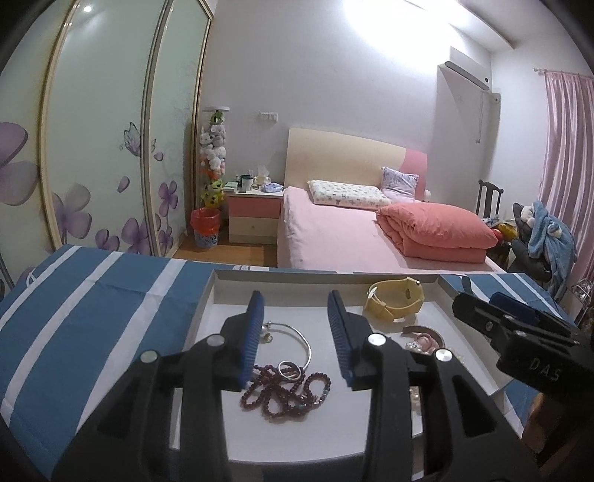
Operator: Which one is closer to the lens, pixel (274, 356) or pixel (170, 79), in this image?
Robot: Pixel (274, 356).
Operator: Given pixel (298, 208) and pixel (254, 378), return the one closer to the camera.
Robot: Pixel (254, 378).
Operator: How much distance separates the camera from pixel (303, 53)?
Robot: Approximately 5.2 feet.
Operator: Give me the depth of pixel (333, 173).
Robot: Approximately 6.7 feet.
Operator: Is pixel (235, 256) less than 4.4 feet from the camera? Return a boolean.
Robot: False
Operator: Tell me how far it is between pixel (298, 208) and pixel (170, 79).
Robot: Approximately 4.5 feet.
